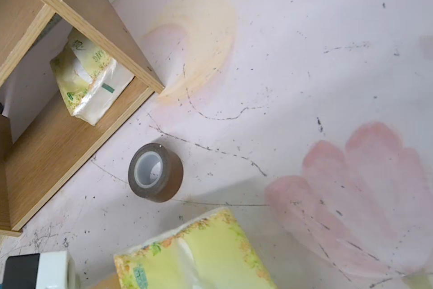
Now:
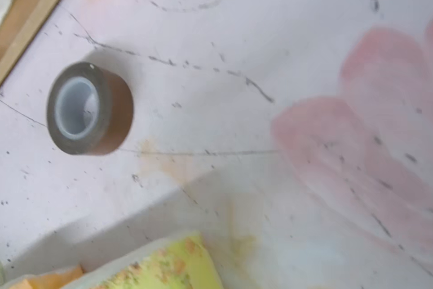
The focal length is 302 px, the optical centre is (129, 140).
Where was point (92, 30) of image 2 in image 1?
[160, 124]
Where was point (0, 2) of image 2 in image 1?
[106, 103]
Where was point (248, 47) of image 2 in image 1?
[253, 144]
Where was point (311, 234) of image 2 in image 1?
[285, 256]
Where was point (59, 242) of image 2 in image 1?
hidden
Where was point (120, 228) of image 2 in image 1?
hidden
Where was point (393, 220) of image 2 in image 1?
[330, 248]
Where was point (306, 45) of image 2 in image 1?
[285, 146]
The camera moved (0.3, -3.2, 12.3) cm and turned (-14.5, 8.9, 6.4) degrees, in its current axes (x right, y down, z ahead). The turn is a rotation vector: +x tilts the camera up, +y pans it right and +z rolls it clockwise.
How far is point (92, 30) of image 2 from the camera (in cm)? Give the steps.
Match in image 1: (160, 124)
Lens distortion: small, but non-square pixels can throw off triangulation
Depth by eye: about 22.7 cm
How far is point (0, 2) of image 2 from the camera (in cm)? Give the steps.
Match in image 1: (106, 103)
Lens distortion: small, but non-square pixels can throw off triangulation
Depth by eye: about 23.7 cm
